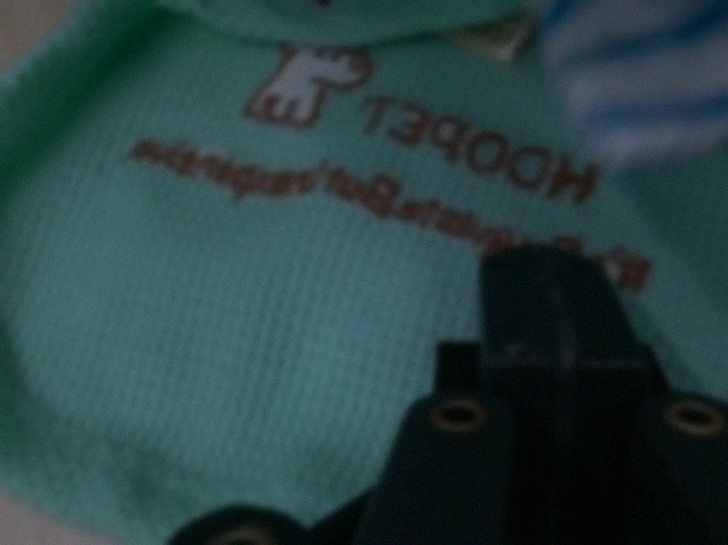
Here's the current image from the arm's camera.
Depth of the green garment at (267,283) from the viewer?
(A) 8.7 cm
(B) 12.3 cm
B
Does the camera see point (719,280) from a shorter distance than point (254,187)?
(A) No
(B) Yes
B
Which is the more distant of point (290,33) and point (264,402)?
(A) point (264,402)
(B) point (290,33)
B
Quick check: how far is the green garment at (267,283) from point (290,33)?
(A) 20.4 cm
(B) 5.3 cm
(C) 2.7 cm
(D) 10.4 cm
B
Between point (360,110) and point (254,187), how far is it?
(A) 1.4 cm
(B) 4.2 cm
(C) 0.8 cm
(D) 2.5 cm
D
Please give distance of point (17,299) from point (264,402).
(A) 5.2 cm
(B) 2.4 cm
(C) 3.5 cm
A
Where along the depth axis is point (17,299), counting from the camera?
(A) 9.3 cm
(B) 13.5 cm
B
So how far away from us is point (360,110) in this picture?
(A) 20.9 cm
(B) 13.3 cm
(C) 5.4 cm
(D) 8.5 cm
B
